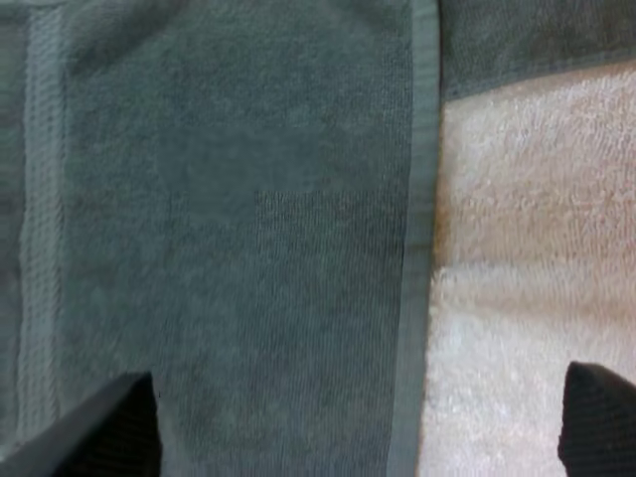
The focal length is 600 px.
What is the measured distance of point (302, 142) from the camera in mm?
327

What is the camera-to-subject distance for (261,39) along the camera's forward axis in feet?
1.083

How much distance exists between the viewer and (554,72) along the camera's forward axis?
295 millimetres

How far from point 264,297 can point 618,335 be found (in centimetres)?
18.1

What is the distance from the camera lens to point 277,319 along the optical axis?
1.099 feet

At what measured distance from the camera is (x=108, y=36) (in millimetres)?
351

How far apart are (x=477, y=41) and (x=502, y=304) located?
131 mm

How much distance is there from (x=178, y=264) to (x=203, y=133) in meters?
0.076

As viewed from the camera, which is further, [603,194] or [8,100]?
[8,100]

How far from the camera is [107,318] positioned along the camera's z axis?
1.180 feet

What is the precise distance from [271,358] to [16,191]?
0.188 metres

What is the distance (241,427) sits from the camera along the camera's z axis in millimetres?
344

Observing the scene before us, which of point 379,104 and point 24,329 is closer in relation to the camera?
point 379,104

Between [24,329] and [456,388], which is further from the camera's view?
[24,329]

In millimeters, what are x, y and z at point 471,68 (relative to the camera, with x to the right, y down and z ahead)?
(73, -90, 303)

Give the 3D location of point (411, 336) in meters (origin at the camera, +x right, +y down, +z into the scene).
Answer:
(0.046, 0.047, 0.318)

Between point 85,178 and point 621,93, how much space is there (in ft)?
0.957

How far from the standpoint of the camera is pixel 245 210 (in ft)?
1.104

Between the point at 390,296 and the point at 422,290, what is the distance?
0.057 ft

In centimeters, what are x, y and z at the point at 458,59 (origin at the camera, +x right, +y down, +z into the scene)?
(6.6, -9.4, 30.3)

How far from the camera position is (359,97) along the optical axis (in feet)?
1.046
